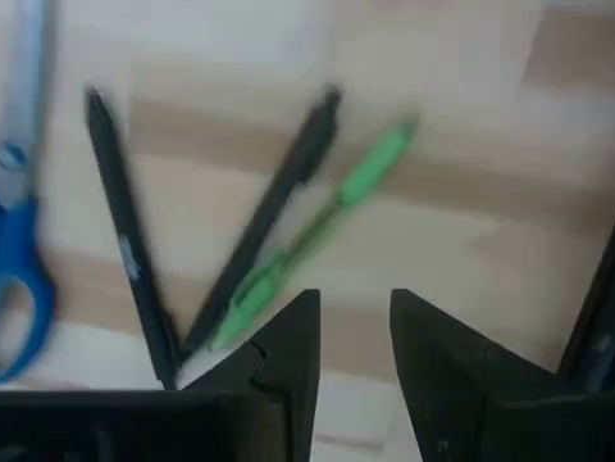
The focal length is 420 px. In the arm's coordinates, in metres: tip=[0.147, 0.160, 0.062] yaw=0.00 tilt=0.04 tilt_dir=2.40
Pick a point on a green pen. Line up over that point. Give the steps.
Green pen: pixel (315, 231)
Where the gripper would land: (344, 217)
Error right in the picture ≈ -0.012 m
Error up in the picture ≈ -0.006 m
Picture right, in the arm's axes = (cos(yaw), sin(yaw)) = (cos(0.00), sin(0.00)) = (1.000, 0.000)
Picture up, in the arm's axes = (-sin(yaw), cos(yaw)) = (0.000, 1.000)
Move = error right · picture right + error up · picture up = -0.012 · (1.000, 0.000) + (-0.006) · (0.000, 1.000) = (-0.012, -0.006) m
Goal = tip + move = (0.147, 0.160) + (-0.012, -0.006) = (0.135, 0.154) m
Length of the move = √((-0.012)² + (-0.006)²) = 0.013 m
Already lined up (within 0.02 m)? 0.013 < 0.02, so yes
